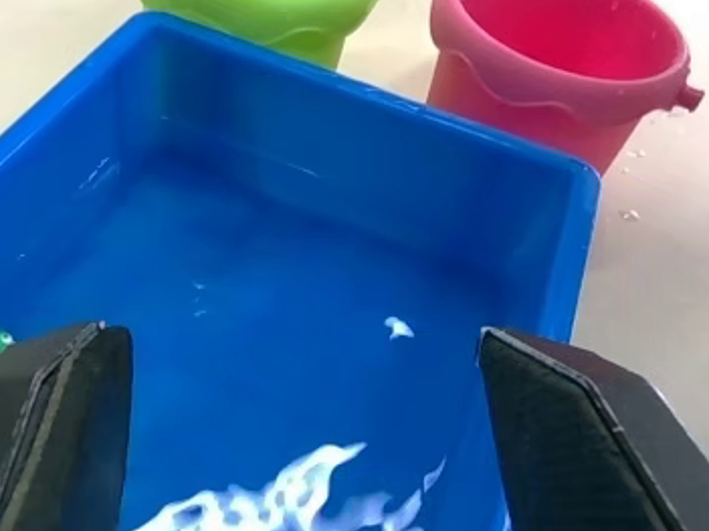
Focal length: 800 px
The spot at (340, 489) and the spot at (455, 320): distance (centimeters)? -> Approximately 9.4 cm.
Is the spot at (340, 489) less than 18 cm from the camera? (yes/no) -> no
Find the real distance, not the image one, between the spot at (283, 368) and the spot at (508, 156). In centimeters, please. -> Straight line: 11.3 cm.
